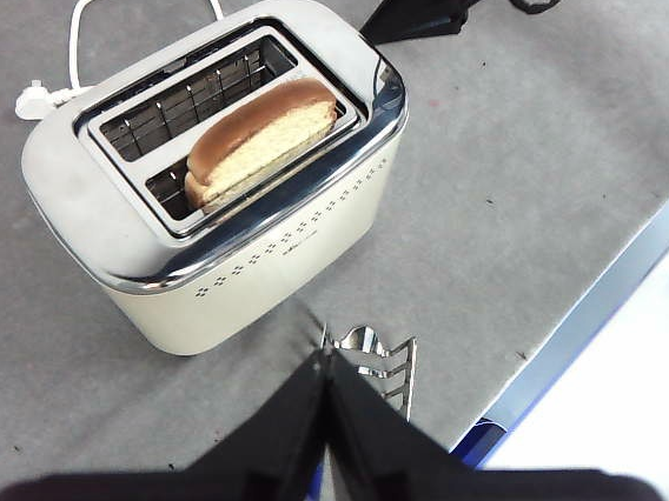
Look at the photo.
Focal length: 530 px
1. Do you know how wide the toaster is (centimeters)? Tell me briefly.
To fit around the toaster, the fingers should spread 24.9 cm.
